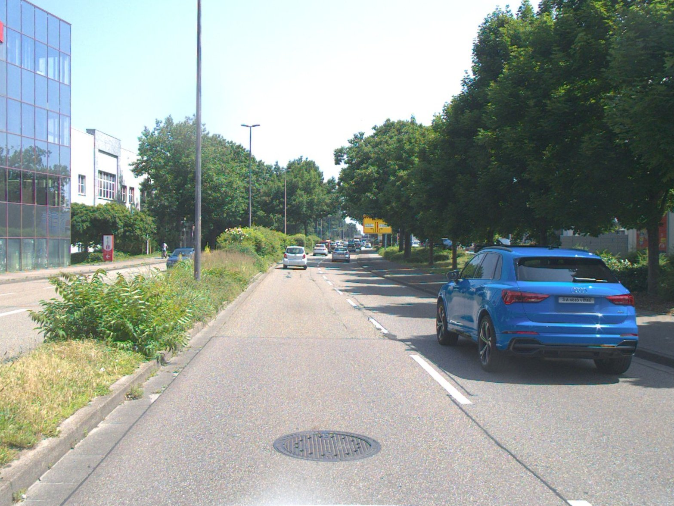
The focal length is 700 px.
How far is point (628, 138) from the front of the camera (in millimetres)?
12535

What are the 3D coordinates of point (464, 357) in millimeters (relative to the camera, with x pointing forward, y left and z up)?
(10282, -1864, -1469)

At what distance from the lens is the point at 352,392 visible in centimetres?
770

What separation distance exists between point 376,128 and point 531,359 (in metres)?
54.3

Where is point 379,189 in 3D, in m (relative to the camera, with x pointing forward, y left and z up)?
(57.61, -3.51, 4.98)

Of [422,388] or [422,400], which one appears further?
[422,388]

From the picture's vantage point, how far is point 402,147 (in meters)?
50.4

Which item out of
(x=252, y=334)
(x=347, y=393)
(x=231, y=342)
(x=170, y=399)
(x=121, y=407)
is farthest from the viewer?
(x=252, y=334)

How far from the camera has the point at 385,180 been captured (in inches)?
2147

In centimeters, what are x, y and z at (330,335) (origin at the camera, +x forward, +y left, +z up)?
(1297, 13, -146)

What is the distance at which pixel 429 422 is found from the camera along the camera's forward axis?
636 centimetres

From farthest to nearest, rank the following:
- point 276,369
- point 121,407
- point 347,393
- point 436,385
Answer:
point 276,369 → point 436,385 → point 347,393 → point 121,407

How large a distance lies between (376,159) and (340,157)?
15.3 feet

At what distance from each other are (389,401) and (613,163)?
1252 cm

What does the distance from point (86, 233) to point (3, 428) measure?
6097 cm

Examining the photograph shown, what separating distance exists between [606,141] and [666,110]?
662cm

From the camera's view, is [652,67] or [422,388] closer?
[422,388]

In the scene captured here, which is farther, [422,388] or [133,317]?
[133,317]

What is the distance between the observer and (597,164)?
1764 centimetres

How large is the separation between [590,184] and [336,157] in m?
39.4

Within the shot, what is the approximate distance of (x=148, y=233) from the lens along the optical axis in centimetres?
7325

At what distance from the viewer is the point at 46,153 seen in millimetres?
50949

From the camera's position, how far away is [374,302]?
21.9 metres
